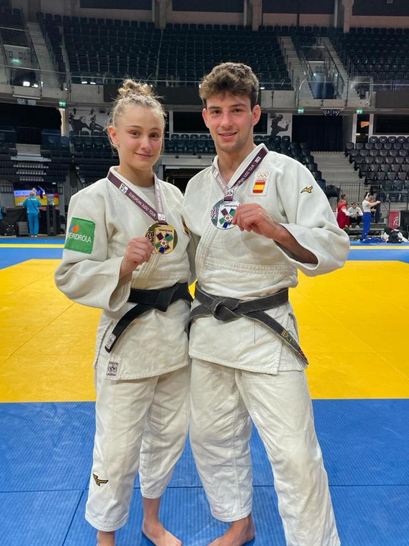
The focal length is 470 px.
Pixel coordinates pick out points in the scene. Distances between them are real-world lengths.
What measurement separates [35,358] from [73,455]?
5.32 feet

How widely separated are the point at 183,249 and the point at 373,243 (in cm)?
1306

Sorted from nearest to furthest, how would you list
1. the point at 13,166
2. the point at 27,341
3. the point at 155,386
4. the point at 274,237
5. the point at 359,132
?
the point at 274,237, the point at 155,386, the point at 27,341, the point at 13,166, the point at 359,132

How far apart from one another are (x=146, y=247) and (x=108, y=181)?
386mm

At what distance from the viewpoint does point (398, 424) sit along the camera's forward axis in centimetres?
280

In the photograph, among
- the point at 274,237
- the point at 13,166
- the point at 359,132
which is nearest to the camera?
the point at 274,237

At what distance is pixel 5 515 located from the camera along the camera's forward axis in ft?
6.65

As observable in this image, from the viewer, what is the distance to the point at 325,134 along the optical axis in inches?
888

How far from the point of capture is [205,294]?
1.72 m

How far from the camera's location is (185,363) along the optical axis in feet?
5.88

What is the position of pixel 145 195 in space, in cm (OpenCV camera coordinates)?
(-22, -29, 175)

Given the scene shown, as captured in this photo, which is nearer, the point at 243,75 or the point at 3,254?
the point at 243,75

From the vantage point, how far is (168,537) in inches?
73.6

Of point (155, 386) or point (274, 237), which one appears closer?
point (274, 237)

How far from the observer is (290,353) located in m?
1.63

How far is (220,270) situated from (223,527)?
1163 millimetres

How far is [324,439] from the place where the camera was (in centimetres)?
266

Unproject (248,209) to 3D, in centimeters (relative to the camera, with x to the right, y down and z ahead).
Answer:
(13, -19, 142)

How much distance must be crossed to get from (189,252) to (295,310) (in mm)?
3791

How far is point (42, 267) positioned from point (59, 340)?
15.2ft

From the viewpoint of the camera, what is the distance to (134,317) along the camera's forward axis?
171 cm

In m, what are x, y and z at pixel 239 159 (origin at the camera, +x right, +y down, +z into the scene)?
(0.13, -0.41, 1.72)

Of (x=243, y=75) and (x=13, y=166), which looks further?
(x=13, y=166)
